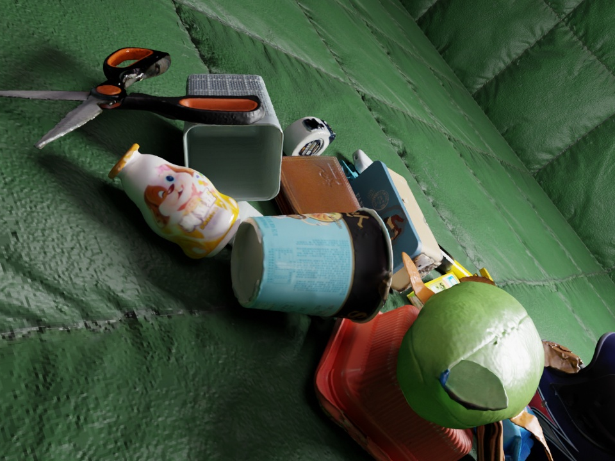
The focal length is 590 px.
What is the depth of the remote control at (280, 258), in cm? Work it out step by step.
Edge pixels: (230, 264), (343, 264)
Actual size across the view ≈ 11.6 cm
Size in the image = 343 − 230 = 113 px
Depth = focal length × actual size ÷ size in the image = 590 × 11.6 ÷ 113 = 60.6 cm
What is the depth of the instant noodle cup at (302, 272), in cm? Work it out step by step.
Edge pixels: (230, 264), (393, 264)
Actual size across the view ≈ 14.8 cm
Size in the image = 393 − 230 = 163 px
Depth = focal length × actual size ÷ size in the image = 590 × 14.8 ÷ 163 = 53.6 cm
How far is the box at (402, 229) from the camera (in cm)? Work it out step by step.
Edge pixels: (355, 153), (408, 288)
Actual size across the view ≈ 19.6 cm
Size in the image = √((408 − 355)² + (288 − 153)²) = 145 px
Depth = focal length × actual size ÷ size in the image = 590 × 19.6 ÷ 145 = 79.8 cm
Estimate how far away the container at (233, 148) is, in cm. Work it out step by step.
Edge pixels: (239, 74), (239, 201)
Actual size across the view ≈ 12.7 cm
Size in the image = 201 − 74 = 127 px
Depth = focal length × actual size ÷ size in the image = 590 × 12.7 ÷ 127 = 59.0 cm
